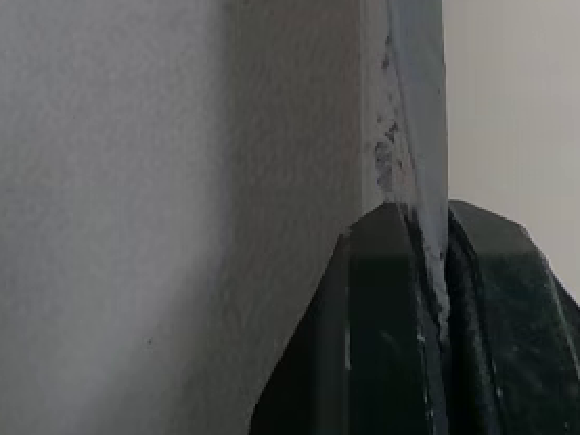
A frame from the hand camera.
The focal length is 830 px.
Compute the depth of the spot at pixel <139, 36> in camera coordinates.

~11.5 cm.

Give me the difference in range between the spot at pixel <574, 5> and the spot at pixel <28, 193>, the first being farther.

~3.5 cm.

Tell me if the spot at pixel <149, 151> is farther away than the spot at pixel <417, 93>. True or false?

True.

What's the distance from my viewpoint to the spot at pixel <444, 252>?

~7.7 cm.

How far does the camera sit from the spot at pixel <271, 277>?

~10.6 cm.

